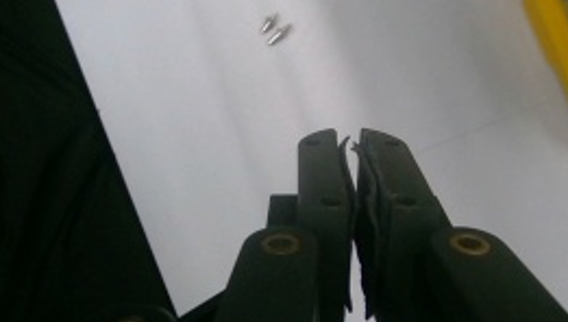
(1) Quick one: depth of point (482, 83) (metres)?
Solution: It's roughly 0.351 m from the lens.
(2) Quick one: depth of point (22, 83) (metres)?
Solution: It's roughly 0.442 m from the lens.
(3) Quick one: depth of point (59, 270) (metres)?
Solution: It's roughly 0.443 m from the lens.
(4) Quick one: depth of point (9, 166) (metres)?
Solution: It's roughly 0.436 m from the lens.
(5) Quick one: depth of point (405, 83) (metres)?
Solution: It's roughly 0.357 m from the lens.
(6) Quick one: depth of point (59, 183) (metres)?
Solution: It's roughly 0.445 m from the lens.
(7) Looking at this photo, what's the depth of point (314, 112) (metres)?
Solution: It's 0.365 m away.
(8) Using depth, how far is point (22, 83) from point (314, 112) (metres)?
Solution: I get 0.273 m.
